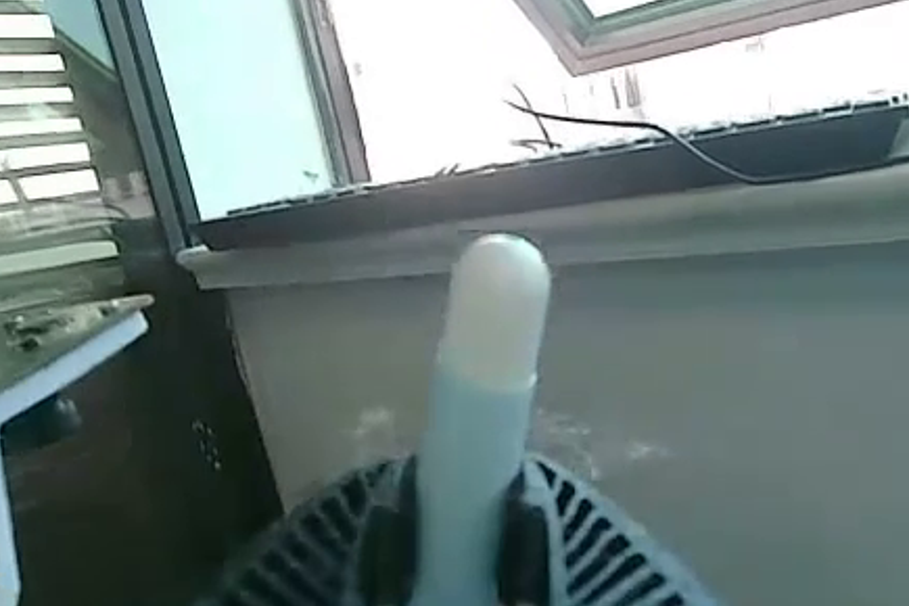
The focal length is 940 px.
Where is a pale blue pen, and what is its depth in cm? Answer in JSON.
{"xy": [467, 402], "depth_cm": 11.6}
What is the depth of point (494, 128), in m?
1.083
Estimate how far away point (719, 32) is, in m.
1.048
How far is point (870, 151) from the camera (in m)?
0.392
